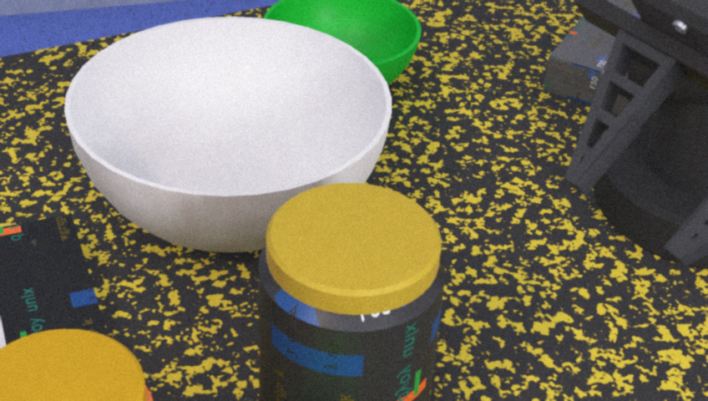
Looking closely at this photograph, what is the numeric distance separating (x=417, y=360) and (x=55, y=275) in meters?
0.225

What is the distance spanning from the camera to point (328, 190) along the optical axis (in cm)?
55.7

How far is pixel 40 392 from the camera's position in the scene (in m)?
0.448

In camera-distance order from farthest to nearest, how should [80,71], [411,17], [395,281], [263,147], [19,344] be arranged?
[411,17]
[263,147]
[80,71]
[395,281]
[19,344]

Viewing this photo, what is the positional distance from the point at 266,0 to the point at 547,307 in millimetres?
2208

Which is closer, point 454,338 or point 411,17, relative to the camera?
point 454,338

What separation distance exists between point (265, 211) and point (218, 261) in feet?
0.270

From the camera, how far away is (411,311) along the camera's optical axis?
0.518m

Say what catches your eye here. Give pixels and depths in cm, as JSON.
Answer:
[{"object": "bowl", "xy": [224, 124], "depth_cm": 77.2}]

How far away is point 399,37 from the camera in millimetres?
857

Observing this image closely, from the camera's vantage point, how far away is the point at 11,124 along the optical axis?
0.792 m

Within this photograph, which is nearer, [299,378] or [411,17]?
[299,378]

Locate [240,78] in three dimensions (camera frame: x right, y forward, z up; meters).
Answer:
(-0.077, 0.773, 0.083)

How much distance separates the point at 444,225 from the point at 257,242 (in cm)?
13.7

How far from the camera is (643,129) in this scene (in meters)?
0.760

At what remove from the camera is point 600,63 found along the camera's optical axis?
83.7cm

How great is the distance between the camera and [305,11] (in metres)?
0.868

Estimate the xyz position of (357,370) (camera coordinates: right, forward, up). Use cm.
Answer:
(0.2, 52.5, -7.8)
